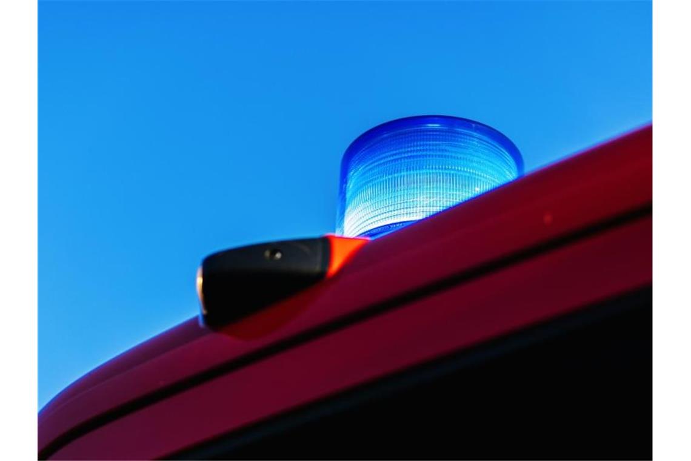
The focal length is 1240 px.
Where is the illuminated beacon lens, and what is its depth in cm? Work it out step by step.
Pixel: (419, 171)
Opposite edges: (339, 198), (512, 142)
Span in the image = √((512 - 339)² + (198 - 142)²) = 182 px
Physical span ≈ 14.5 cm
Depth = focal length × physical span / span in the image = 1240 × 14.5 / 182 = 98.8 cm
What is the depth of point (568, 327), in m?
0.65
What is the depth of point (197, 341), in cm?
75.9
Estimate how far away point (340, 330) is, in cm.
70.6
